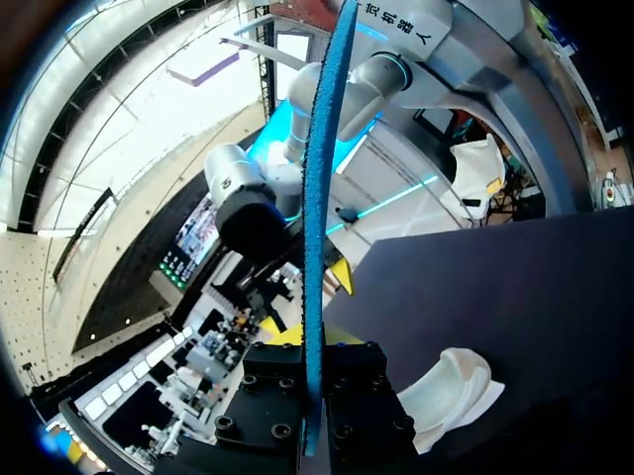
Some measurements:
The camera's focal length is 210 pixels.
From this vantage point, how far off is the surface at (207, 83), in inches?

Roughly 137.6in.

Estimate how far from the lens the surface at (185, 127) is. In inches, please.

Maybe 167.4in.

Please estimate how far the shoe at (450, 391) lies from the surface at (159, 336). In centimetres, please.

The distance is about 844.8cm.

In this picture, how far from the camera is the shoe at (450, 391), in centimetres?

The shoe at (450, 391) sits about 16.3cm away.

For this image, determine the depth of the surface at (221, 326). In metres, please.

6.373m, roughly.

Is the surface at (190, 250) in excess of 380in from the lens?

No.

